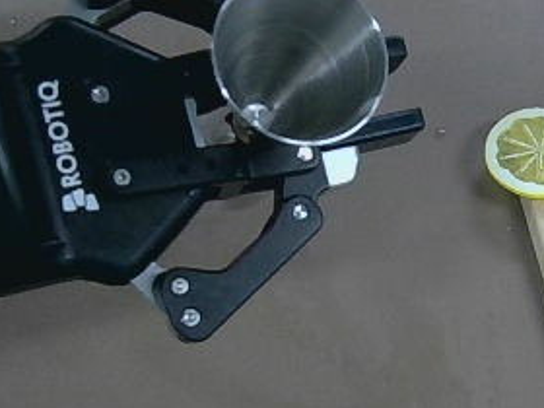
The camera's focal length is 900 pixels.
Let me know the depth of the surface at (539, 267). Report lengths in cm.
Roughly 48.0 cm from the viewpoint.
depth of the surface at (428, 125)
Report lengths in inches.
Roughly 20.9 in.
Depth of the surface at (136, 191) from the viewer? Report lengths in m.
0.240 m from the camera.
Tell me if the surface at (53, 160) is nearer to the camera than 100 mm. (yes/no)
no
